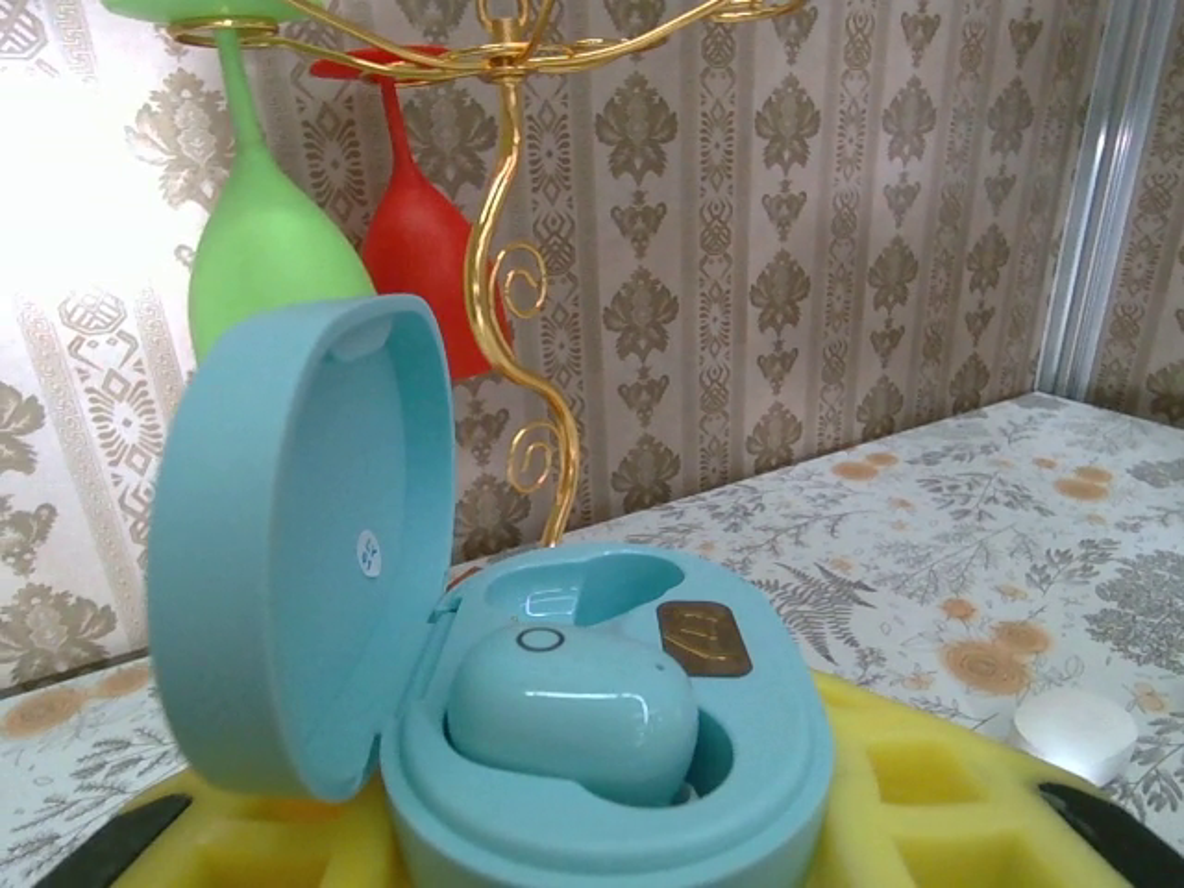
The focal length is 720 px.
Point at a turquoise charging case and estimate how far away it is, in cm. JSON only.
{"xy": [309, 633], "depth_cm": 6.4}
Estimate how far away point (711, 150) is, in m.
0.55
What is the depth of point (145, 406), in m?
0.42
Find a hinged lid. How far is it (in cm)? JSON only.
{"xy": [302, 537], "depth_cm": 6.4}
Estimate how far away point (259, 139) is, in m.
0.28
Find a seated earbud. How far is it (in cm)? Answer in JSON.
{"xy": [589, 707], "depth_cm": 5.6}
